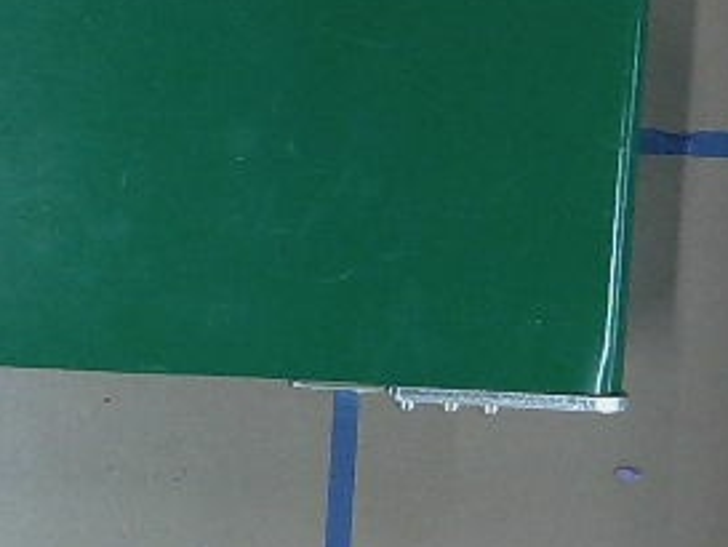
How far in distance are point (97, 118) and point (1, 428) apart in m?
0.142

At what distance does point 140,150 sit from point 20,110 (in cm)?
4.1

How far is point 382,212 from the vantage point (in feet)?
1.342

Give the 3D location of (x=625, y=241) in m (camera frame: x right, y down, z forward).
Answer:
(0.088, -0.011, 0.415)

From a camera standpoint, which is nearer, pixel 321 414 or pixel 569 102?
pixel 569 102

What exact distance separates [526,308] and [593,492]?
115 millimetres

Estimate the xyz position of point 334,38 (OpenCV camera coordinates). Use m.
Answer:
(-0.010, -0.077, 0.402)

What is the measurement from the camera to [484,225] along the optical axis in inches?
16.20

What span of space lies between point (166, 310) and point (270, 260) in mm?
38

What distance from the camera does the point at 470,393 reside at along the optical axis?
0.418m

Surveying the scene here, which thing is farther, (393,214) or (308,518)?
(308,518)

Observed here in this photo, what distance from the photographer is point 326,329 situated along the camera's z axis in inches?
16.21

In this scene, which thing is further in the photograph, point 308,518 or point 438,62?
point 308,518

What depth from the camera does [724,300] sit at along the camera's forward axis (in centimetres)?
48.9

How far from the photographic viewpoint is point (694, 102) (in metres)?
0.478

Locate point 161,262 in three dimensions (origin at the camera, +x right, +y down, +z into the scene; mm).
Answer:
(-67, -4, 406)

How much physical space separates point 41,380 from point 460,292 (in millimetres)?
170

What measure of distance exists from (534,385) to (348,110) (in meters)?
0.111

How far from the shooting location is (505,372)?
416 mm

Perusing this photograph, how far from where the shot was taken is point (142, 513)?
48.3 centimetres

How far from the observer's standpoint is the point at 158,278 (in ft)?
1.335
